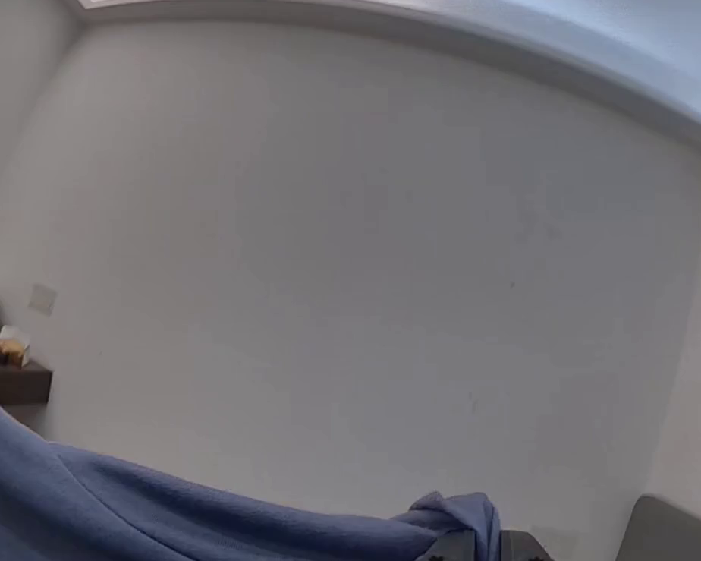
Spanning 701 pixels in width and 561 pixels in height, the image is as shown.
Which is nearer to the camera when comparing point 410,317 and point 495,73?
point 410,317

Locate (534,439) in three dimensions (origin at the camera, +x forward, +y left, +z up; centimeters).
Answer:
(120.6, -56.8, -50.2)

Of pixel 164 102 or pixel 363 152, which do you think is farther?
pixel 164 102

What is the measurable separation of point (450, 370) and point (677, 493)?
0.831 metres

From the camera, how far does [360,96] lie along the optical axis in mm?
1567

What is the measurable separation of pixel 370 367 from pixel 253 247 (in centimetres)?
57.3

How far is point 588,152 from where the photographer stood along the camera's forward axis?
1389 mm

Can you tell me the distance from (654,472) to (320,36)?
210.7 centimetres

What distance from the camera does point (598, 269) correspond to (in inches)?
50.79

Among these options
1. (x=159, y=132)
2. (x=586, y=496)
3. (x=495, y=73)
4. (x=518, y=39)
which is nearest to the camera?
(x=586, y=496)

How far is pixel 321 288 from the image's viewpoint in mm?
1426

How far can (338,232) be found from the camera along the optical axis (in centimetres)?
145.7

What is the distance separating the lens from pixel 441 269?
54.15 inches

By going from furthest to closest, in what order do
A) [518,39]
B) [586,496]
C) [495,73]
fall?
[495,73]
[518,39]
[586,496]

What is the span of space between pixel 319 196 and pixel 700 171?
1.482m

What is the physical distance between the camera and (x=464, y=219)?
139.9 centimetres

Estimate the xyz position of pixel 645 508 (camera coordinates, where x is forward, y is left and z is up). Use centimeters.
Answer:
(98.7, -89.4, -71.0)

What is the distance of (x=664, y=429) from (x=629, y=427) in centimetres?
14.0

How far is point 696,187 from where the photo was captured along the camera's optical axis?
1292 mm

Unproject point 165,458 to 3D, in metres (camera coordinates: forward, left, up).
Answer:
(1.403, 0.696, -0.585)

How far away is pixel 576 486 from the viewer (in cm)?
114.4

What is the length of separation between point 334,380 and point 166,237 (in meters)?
0.833

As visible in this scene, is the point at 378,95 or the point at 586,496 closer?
the point at 586,496
